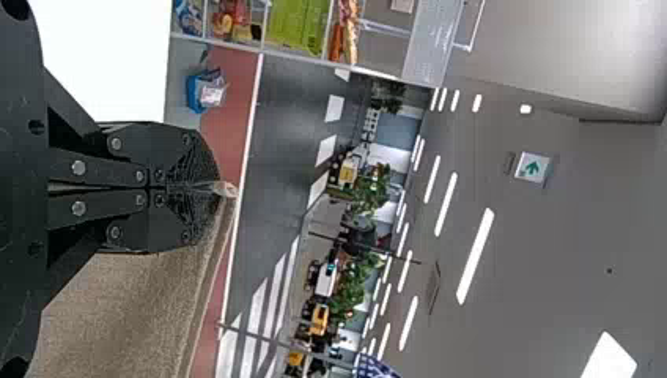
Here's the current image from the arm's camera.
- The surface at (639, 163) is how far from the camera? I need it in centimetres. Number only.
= 194.9
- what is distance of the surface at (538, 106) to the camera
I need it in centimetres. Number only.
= 244.7
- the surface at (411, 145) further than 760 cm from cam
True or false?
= true
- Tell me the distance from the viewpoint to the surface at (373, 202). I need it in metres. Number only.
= 9.729
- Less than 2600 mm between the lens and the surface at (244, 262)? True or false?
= false
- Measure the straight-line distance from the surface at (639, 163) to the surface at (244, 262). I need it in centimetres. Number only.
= 368.6
